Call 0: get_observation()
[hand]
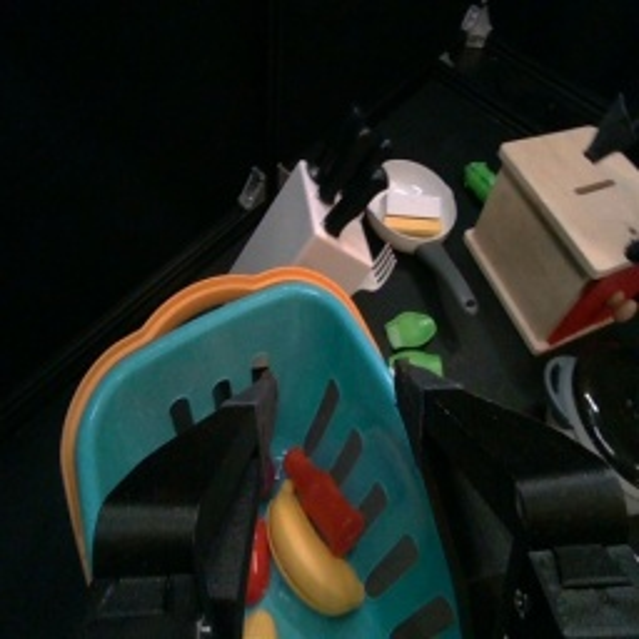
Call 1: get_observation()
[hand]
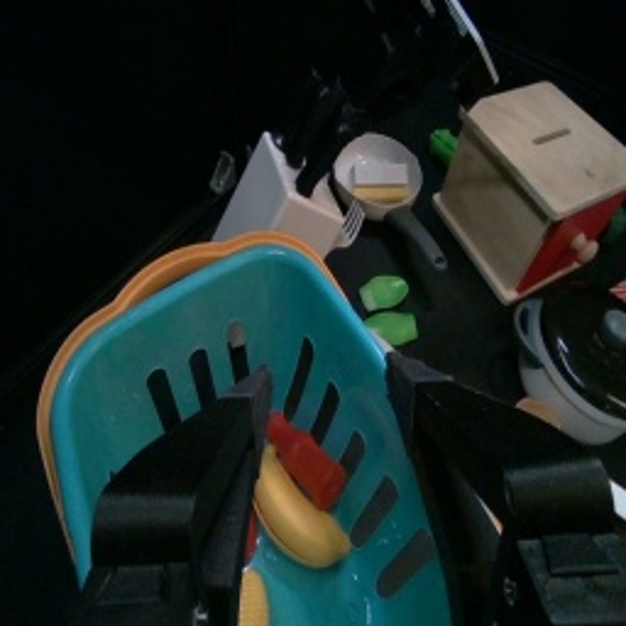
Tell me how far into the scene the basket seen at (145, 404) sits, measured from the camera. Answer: 26.2 centimeters or so.
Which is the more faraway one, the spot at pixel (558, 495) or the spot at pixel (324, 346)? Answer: My answer is the spot at pixel (324, 346).
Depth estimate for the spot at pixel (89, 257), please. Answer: Somewhere near 35.6 centimeters.
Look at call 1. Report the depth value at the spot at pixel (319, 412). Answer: The depth is 28.7 centimeters.
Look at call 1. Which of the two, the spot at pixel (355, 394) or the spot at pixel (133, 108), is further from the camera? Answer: The spot at pixel (133, 108) is more distant.
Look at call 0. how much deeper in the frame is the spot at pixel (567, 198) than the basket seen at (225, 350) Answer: Roughly 12.6 centimeters farther from the camera.
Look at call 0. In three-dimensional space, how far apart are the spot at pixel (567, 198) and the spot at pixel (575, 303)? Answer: I'd say 8.0 centimeters.
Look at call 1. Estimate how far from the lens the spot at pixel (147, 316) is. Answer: 23.7 centimeters or so.
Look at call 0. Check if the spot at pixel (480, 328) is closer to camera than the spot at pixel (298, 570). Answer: no
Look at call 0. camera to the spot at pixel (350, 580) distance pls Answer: Maybe 27.5 centimeters.
